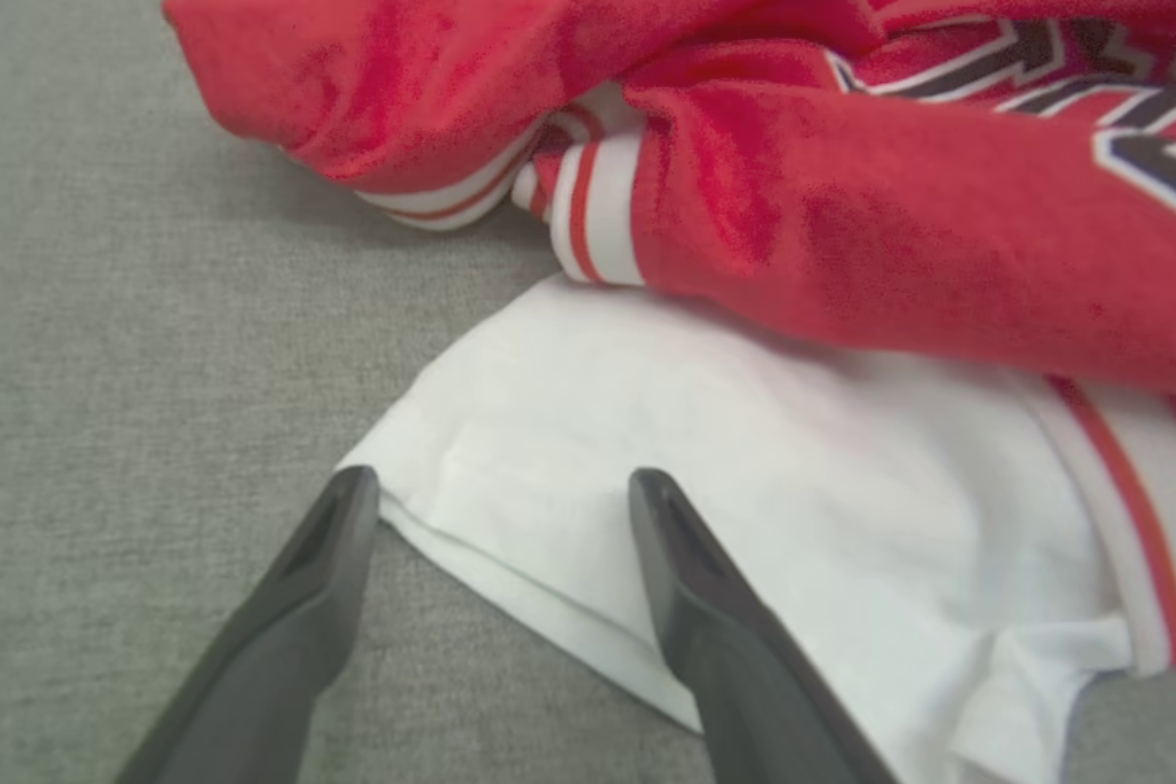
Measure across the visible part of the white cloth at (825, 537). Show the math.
True span ~ 12.7 cm
Endpoints: (454, 346), (1092, 675)
Apparent span = sqrt((1092 - 454)**2 + (675 - 346)**2) = 718 px
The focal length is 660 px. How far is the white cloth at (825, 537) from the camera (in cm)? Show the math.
Distance from the camera = focal length * true span / apparent span = 660 * 12.7 / 718 = 11.7 cm
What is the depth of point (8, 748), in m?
0.092
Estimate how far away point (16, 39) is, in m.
0.195
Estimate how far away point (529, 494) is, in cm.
11.7
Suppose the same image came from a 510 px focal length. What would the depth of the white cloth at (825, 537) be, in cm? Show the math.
Distance from the camera = focal length * true span / apparent span = 510 * 12.7 / 718 = 9.0 cm
